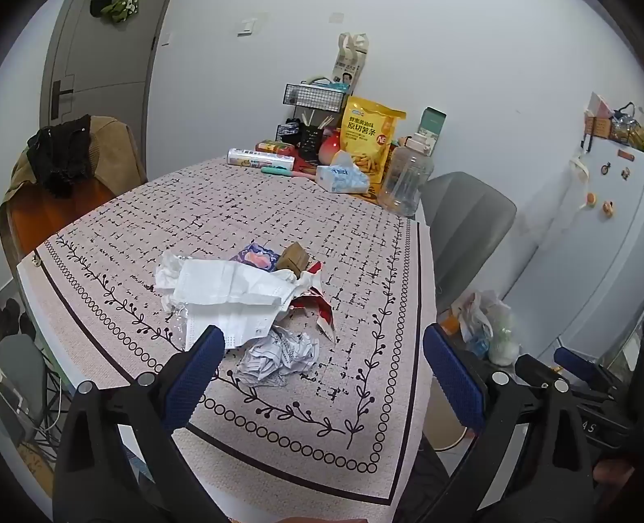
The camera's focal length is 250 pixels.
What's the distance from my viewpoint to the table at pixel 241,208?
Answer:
482 millimetres.
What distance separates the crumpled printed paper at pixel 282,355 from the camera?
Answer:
209 millimetres.
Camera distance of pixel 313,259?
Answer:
403 millimetres.
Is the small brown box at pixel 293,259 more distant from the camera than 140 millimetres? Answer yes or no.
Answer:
Yes.
